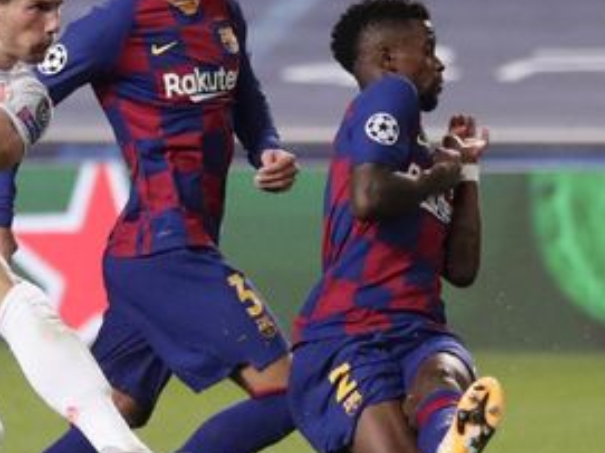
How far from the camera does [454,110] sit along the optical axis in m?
40.0

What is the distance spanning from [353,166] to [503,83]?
2714 centimetres

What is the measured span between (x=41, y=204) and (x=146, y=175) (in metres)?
17.7

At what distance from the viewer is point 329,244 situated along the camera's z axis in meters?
14.2

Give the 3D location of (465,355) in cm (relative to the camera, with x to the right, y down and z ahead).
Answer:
(40, 31, 1390)

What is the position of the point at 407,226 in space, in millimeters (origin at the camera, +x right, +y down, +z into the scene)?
(258, 0, 14085)

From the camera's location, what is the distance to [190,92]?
50.7 ft

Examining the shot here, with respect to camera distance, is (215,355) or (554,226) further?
(554,226)

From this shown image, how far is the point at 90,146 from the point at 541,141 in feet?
8.89

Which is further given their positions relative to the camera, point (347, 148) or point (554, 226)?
point (554, 226)

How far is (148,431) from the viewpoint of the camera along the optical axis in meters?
26.0

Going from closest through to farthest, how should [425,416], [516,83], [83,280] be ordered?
[425,416] → [83,280] → [516,83]

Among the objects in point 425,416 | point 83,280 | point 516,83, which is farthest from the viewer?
point 516,83

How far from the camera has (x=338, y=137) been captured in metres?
14.0

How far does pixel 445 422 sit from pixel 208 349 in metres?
1.91

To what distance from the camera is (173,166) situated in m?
15.4

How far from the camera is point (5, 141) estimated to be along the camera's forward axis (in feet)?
44.5

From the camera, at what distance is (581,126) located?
39712 mm

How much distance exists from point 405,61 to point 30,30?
0.98 meters

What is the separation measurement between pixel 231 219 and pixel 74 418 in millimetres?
20576

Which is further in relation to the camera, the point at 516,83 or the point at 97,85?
the point at 516,83

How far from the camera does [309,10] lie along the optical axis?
43064 mm

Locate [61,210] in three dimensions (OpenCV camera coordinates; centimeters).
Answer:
(-139, -9, 3297)
